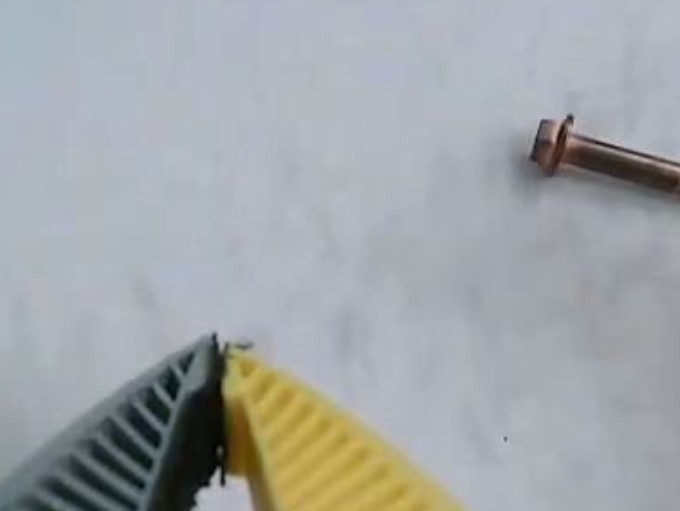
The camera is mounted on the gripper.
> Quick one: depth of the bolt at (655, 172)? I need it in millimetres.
Depth: 248 millimetres.
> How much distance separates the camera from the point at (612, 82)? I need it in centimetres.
Maybe 27.3 centimetres.
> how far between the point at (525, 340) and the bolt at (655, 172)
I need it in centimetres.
It comes to 6.3 centimetres.
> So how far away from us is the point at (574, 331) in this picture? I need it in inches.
The depth is 9.4 inches.
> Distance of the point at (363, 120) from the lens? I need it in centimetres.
Its depth is about 27.2 centimetres.
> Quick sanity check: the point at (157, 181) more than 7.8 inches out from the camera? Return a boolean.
true
